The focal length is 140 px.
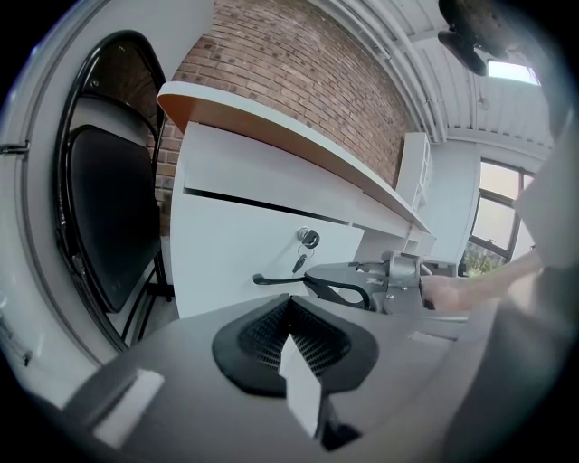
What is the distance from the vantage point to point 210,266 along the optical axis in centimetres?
18.4

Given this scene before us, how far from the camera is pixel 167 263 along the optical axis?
57.5cm

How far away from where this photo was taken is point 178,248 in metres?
0.157

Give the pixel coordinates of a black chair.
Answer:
(109, 217)

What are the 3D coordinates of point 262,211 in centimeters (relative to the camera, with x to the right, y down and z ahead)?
(-3.8, -2.7, 19.4)

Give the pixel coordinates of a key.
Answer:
(308,240)

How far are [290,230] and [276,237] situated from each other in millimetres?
27

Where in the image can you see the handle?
(270, 280)

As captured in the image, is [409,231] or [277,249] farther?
[409,231]

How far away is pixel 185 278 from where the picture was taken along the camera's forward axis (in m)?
0.172

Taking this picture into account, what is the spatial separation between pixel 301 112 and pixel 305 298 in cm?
96.9

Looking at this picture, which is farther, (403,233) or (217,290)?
(403,233)

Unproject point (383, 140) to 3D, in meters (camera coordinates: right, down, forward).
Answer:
(0.984, -0.937, 1.117)

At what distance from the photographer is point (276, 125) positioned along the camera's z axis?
0.111 metres

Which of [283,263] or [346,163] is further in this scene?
[283,263]

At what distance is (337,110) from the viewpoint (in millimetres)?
782

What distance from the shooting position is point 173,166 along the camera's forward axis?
0.489 meters

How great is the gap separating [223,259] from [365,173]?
0.249 metres

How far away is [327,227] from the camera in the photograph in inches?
10.11

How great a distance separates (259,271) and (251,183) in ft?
0.467
